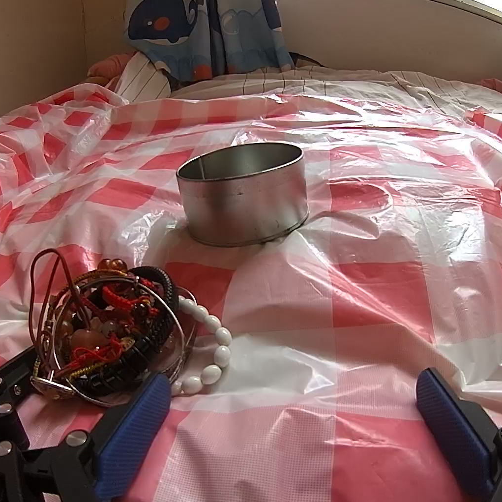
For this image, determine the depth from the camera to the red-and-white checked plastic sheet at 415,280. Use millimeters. 163 mm.
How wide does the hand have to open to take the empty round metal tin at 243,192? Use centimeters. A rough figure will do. 9 cm.
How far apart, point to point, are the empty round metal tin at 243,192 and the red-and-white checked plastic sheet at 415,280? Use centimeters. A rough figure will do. 12 cm.
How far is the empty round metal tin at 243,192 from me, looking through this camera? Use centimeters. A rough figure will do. 18 cm.
